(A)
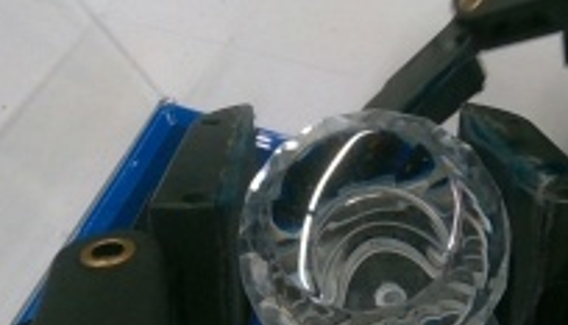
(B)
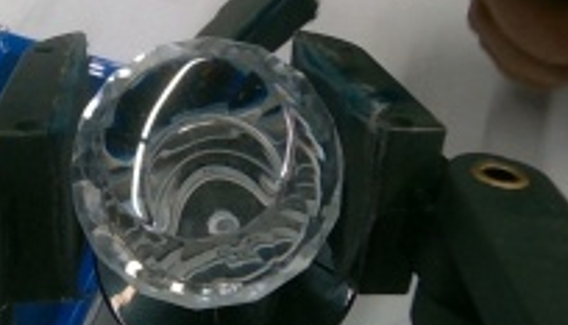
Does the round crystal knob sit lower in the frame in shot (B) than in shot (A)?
no
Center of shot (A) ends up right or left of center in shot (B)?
left
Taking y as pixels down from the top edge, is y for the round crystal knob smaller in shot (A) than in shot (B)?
no
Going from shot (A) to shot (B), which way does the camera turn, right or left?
right
